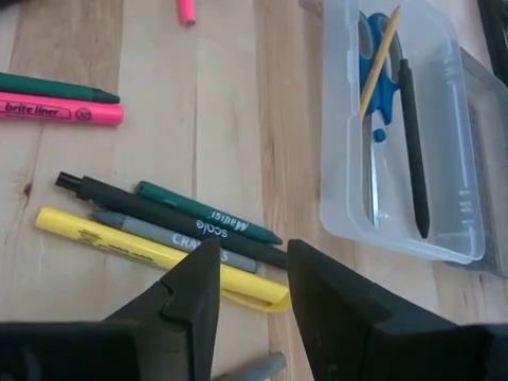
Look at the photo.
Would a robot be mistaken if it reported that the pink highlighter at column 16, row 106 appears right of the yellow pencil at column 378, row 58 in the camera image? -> yes
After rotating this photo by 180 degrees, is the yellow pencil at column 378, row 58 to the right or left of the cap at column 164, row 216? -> left
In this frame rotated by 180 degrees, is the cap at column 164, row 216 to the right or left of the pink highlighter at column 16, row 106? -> left
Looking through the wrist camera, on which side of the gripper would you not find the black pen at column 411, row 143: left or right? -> left
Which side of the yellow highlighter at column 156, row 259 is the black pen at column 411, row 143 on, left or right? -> right
